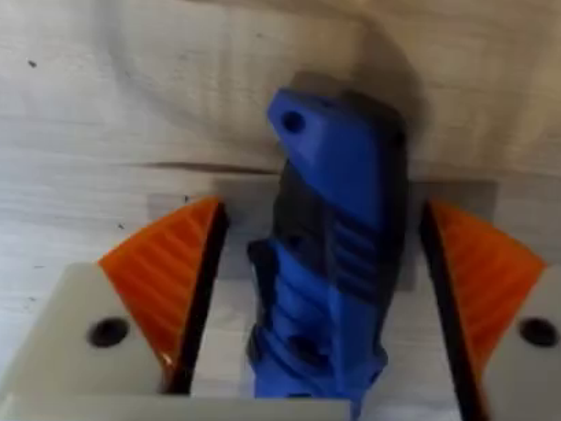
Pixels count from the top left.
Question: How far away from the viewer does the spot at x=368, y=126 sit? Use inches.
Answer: That's 5.7 in.

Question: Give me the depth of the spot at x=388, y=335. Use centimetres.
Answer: About 22.6 cm.

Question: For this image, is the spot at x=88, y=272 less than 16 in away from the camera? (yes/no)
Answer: Yes

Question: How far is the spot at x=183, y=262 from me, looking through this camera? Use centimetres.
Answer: That's 17.4 cm.

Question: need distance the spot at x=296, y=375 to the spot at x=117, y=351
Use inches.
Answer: approx 2.7 in

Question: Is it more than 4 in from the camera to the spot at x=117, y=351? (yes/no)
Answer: Yes

